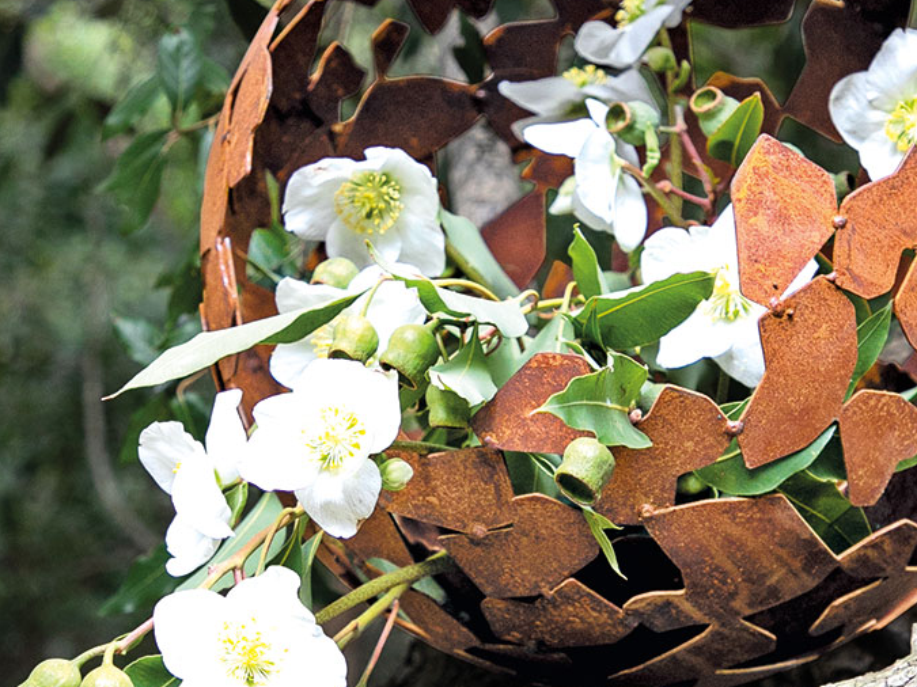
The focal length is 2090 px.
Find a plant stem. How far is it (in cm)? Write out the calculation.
Position in the image: (379, 587)
Edges: (315, 618), (447, 553)
Span in the image = √((447 - 315)² + (618 - 553)²) = 147 px
Physical span ≈ 5.7 cm
Depth = focal length · physical span / span in the image = 2090 · 5.7 / 147 = 81.0 cm
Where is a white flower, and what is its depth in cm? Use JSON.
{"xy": [249, 657], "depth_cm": 73.4}
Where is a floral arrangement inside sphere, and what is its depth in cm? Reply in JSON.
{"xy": [438, 387], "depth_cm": 77.0}
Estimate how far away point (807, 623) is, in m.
0.843
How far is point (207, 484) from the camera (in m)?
0.765
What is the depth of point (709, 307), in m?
0.801
